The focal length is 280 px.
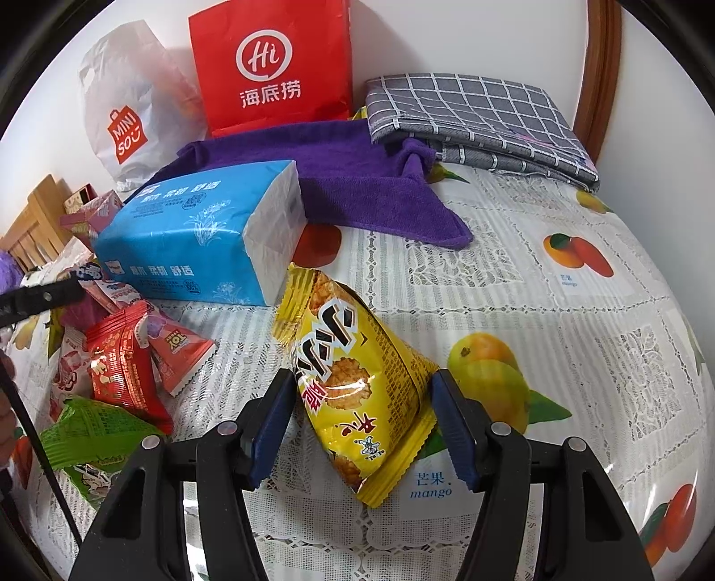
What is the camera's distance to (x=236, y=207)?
0.404 ft

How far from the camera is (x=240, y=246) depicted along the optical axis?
121 mm

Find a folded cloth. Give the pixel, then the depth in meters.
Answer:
(469,112), 0.293 meters

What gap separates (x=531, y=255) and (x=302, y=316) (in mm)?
176

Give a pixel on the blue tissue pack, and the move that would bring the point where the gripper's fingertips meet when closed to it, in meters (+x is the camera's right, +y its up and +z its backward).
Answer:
[192, 233], offset (-0.088, 0.073, 0.011)

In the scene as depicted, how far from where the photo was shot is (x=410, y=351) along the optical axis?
4.18 inches

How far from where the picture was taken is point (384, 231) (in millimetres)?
193

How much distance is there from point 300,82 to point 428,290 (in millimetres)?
337

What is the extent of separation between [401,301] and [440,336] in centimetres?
3.1

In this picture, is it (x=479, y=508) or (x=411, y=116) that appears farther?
(x=411, y=116)

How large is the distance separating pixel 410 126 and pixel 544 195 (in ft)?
0.555

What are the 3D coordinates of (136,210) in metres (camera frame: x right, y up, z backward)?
(-0.162, 0.067, -0.137)

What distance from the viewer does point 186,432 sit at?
0.336 ft

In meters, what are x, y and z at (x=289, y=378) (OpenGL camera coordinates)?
(-0.028, -0.029, -0.101)

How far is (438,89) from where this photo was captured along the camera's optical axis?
325mm

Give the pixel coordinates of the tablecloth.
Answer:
[559, 322]

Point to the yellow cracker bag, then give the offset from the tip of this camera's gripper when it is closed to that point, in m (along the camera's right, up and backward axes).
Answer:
(353,371), offset (-0.004, 0.015, 0.042)

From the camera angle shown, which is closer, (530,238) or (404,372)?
(404,372)

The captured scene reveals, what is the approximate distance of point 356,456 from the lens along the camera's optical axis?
8.5cm

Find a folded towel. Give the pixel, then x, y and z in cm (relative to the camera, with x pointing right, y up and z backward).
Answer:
[358,179], at (-0.4, 8.7, -17.8)

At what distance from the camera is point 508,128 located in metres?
0.285
